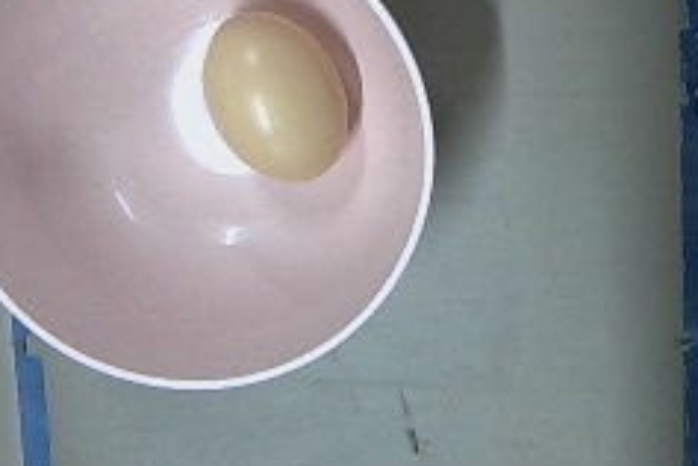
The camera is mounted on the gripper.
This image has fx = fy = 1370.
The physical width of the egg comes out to 1.6 inches.
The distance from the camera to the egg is 17.3 inches.
